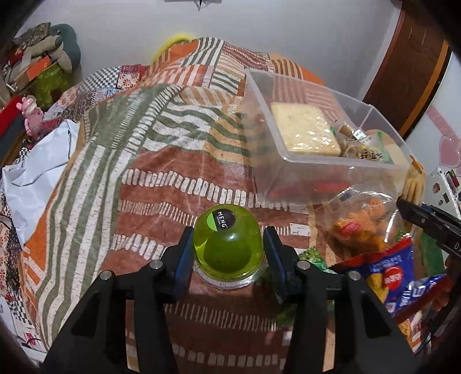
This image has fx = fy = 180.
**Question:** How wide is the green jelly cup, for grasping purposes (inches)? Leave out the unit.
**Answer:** 1.6

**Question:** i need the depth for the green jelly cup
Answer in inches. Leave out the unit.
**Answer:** 3.7

